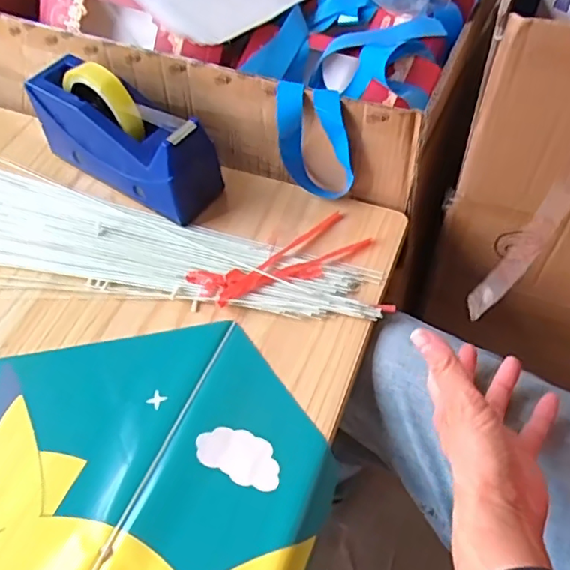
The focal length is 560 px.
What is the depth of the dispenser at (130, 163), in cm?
57.8
